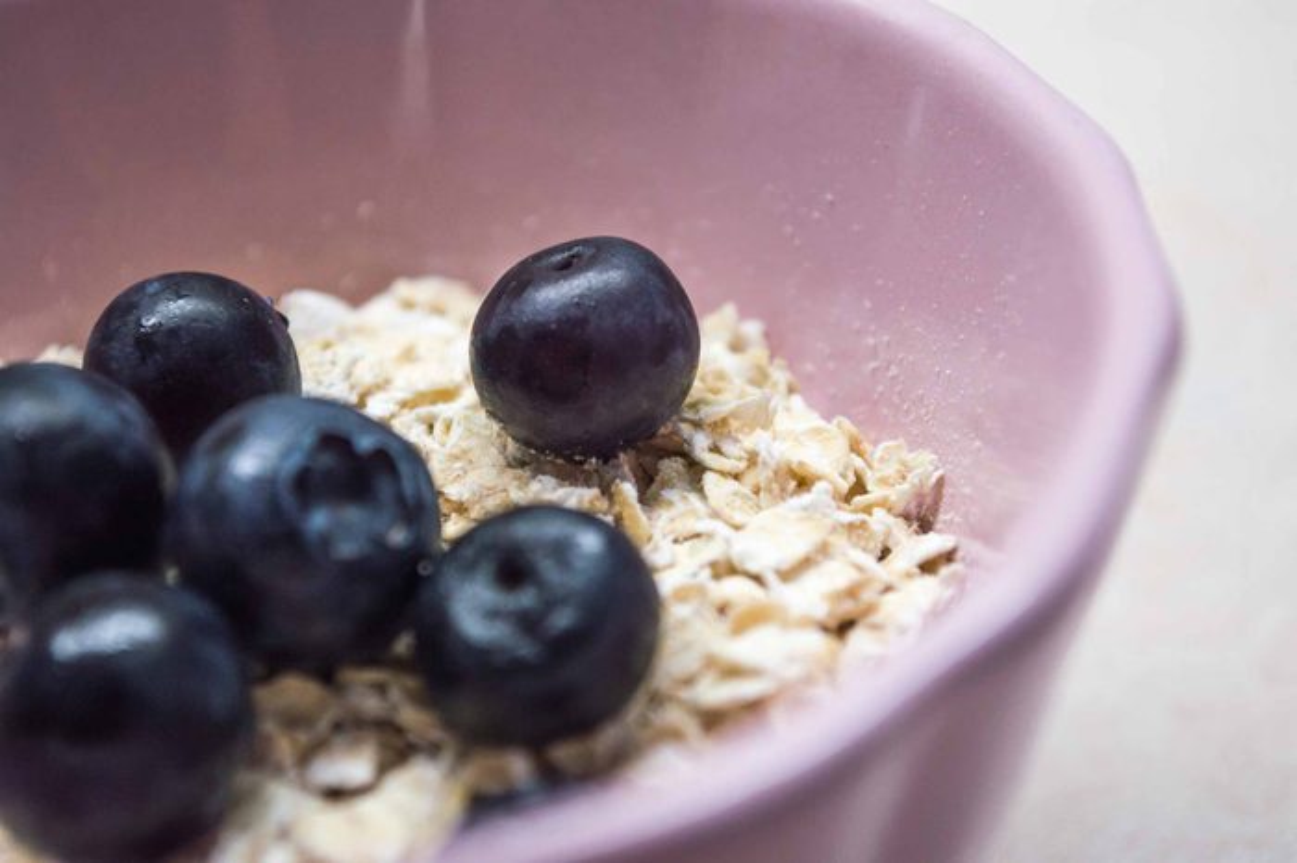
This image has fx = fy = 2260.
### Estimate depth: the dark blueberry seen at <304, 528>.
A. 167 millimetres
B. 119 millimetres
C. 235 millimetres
B

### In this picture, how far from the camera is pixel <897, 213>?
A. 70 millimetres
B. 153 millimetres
B

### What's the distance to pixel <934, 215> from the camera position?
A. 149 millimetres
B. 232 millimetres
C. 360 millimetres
A

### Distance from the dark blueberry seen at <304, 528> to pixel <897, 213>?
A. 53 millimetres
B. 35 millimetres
A

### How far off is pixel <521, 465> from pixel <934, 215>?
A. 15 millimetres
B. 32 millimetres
B

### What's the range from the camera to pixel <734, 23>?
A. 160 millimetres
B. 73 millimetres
A

